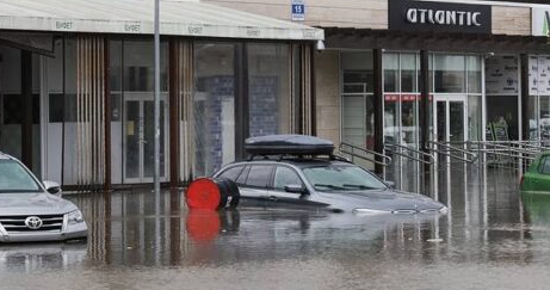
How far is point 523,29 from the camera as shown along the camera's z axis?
55.1 metres

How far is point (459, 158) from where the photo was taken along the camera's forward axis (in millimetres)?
51674

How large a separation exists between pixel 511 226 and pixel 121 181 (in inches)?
656

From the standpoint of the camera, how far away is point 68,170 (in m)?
40.0

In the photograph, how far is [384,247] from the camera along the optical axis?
70.4 ft

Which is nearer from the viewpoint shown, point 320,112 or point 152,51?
point 152,51

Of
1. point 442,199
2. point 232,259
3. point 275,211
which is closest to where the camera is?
point 232,259

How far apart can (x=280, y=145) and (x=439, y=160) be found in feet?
76.9

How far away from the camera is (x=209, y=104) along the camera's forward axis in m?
42.8

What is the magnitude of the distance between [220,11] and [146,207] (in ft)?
36.0

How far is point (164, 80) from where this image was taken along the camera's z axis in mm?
41701

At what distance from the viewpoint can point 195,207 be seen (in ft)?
96.4

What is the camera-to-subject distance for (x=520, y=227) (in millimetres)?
25520

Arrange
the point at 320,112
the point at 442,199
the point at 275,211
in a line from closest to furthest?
the point at 275,211 → the point at 442,199 → the point at 320,112

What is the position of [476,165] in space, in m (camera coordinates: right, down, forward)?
(6.32, 0.63, 52.15)

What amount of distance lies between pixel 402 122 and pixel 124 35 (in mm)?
14429

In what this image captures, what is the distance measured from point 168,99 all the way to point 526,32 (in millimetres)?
17823

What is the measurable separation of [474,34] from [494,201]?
18.1 metres

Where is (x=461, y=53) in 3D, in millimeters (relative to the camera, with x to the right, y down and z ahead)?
(5933, -2929, 52998)

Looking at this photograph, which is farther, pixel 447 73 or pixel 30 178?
pixel 447 73

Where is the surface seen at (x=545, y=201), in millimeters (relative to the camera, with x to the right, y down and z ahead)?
(5251, 1087, 32300)

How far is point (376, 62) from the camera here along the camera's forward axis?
1906 inches
